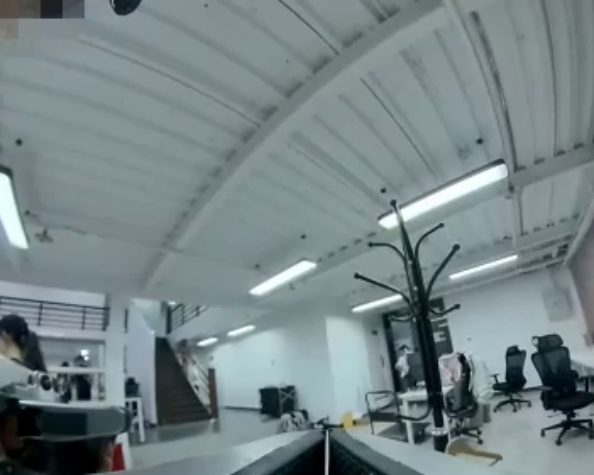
Question: Could you estimate how far the spot at [173, 244] is from the camera?
Answer: About 2.88 metres

Question: What depth would a depth sensor at the camera report for the rack near [420, 327]?
Answer: About 0.71 metres

Question: Estimate how far from the lens the spot at [341, 278] is.
Answer: About 4.69 metres

Question: Are the camera and the spot at [117, 139] separated by more than 4 metres? (yes/no)
Answer: No

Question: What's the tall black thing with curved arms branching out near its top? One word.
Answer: Rack

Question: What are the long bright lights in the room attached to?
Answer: The long bright lights are mounted on the ceiling.

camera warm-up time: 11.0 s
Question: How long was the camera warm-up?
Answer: The camera warm-up was 11.0 s.

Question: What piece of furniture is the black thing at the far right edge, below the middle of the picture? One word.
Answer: Chair

